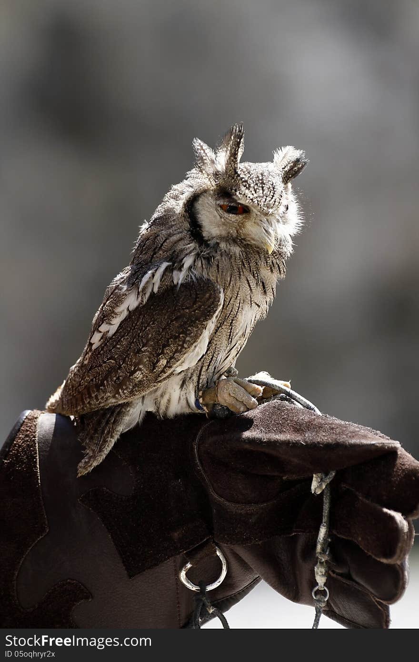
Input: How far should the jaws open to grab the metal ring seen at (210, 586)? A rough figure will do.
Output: Looks like 26 mm.
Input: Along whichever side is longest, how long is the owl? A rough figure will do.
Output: 228 mm or so.
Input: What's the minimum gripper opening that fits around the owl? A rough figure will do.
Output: Maybe 81 mm.
